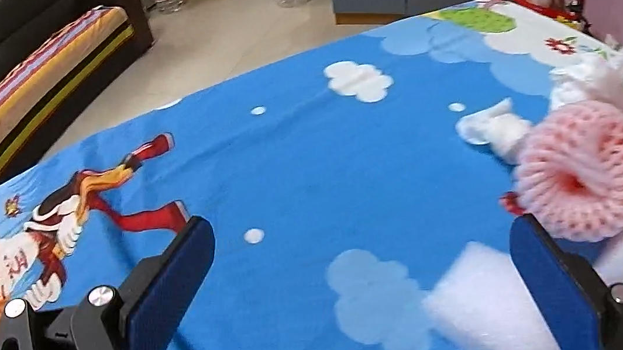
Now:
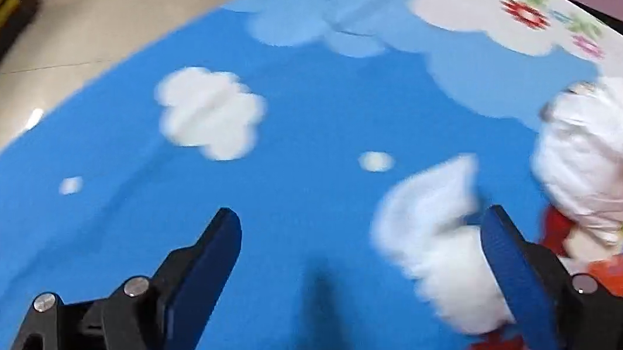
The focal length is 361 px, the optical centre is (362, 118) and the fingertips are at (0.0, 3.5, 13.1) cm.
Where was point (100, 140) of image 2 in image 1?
[280, 91]
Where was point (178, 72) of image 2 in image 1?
[336, 63]
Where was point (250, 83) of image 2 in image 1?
[383, 70]
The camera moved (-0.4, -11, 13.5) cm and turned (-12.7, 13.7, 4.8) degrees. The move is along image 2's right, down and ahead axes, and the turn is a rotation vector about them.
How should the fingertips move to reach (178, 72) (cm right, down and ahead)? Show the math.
In image 1: (336, 63)
Lens distortion: large, but it mostly cancels out here
With the camera's turn undone = (336, 63) rotated by (12.7, -13.7, -4.8) degrees = (232, -22)
Parallax in y = -22 - 72 = -94 px
Pixels from centre = -22 - 118 = -140 px
Depth = (focal length · move down - pixels from centre · move ahead) / parallax = (361 · (-11) - (-140) · 13.5) / (-94) = (-3971 - (-1890)) / (-94) = -2081 / (-94) = 22.1 cm
Right of the camera ≈ -12.5 cm
Down from the camera ≈ -3.1 cm
Offset = (right, down, depth) - fingertips = (-12.5, -3.1, 22.1) - (0.0, 3.5, 13.1) = (-12.5, -6.6, 9.0) cm
Is that point where the fingertips would close? no
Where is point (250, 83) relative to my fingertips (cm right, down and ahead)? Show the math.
In image 1: (383, 70)
Lens distortion: small
With the camera's turn undone = (383, 70) rotated by (12.7, -13.7, -4.8) degrees = (286, -15)
Parallax in y = -15 - 83 = -98 px
Pixels from centre = -15 - 118 = -133 px
Depth = (focal length · move down - pixels from centre · move ahead) / parallax = (361 · (-11) - (-133) · 13.5) / (-98) = (-3971 - (-1795.5)) / (-98) = -2175.5 / (-98) = 22.2 cm
Right of the camera ≈ -7.1 cm
Down from the camera ≈ -2.2 cm
Offset = (right, down, depth) - fingertips = (-7.1, -2.2, 22.2) - (0.0, 3.5, 13.1) = (-7.1, -5.7, 9.1) cm
Is that point where the fingertips would close? no
